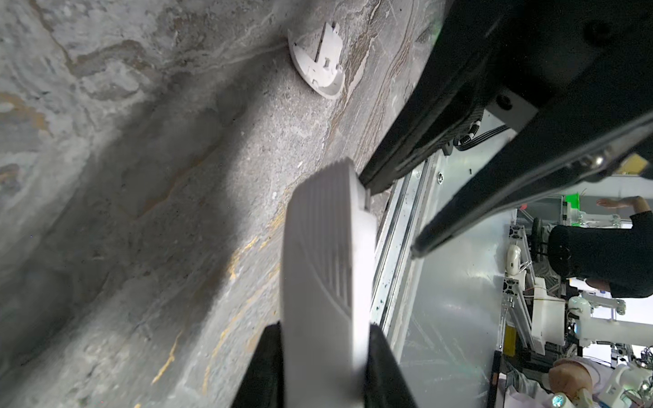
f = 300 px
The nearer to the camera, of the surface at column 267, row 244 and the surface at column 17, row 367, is the surface at column 17, row 367.
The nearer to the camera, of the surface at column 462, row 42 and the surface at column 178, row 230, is the surface at column 462, row 42.
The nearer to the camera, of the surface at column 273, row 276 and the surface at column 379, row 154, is the surface at column 379, row 154.
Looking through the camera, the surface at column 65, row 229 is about 3.9 inches away.
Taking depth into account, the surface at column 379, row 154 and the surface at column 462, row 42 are 1.6 inches apart.
